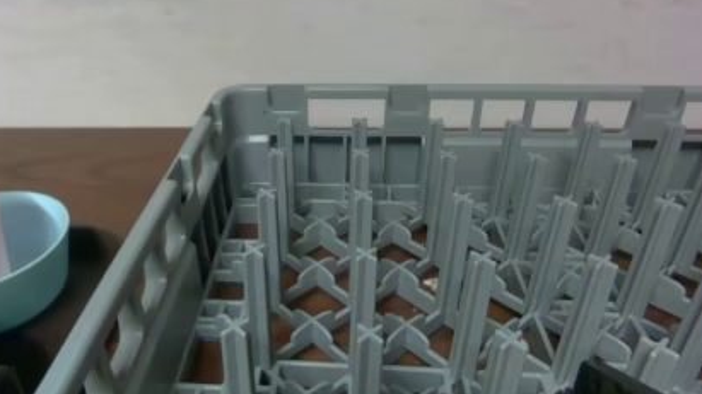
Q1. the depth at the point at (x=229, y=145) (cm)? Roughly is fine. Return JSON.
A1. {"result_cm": 43}

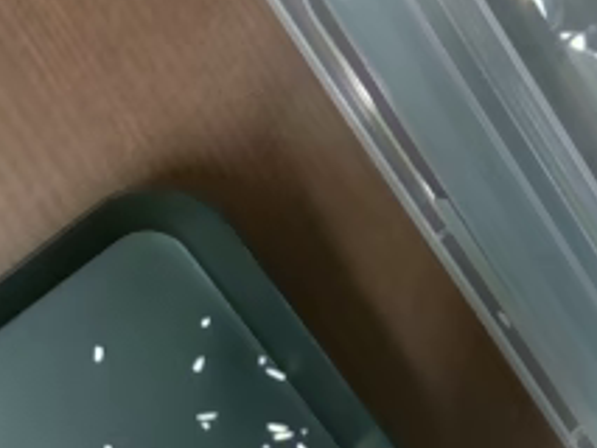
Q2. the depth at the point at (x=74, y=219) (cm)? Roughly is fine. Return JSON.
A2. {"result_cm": 28}

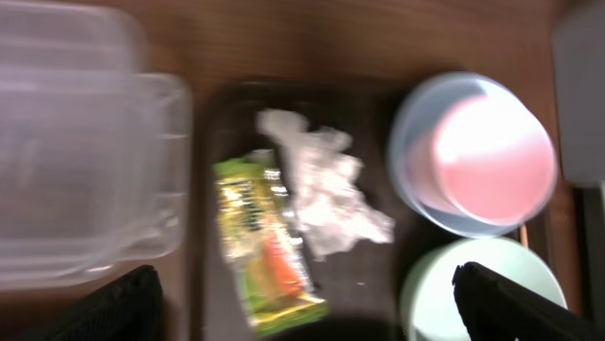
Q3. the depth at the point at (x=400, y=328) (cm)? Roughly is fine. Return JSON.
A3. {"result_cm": 26}

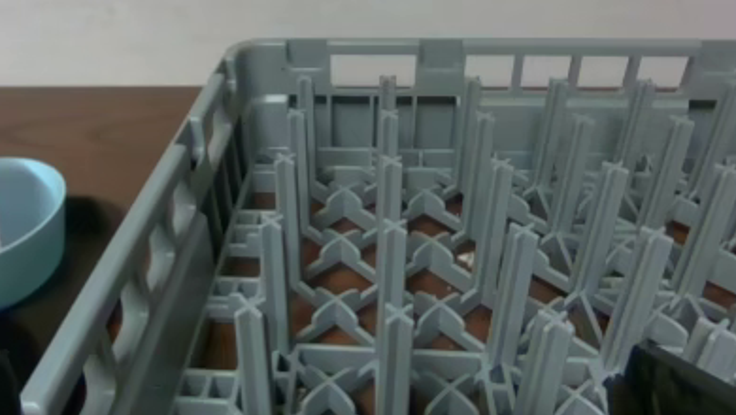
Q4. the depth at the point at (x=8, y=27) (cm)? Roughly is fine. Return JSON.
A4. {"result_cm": 57}

